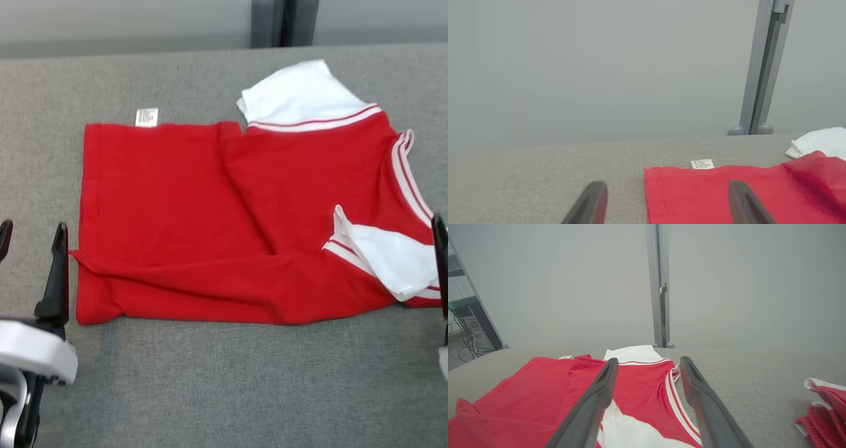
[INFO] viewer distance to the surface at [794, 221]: 24.6 centimeters
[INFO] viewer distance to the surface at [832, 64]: 67.4 centimeters
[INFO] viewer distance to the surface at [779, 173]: 31.3 centimeters
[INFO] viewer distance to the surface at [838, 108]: 71.8 centimeters
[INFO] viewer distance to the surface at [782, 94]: 70.4 centimeters
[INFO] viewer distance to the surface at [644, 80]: 67.3 centimeters
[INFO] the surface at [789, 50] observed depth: 66.4 centimeters
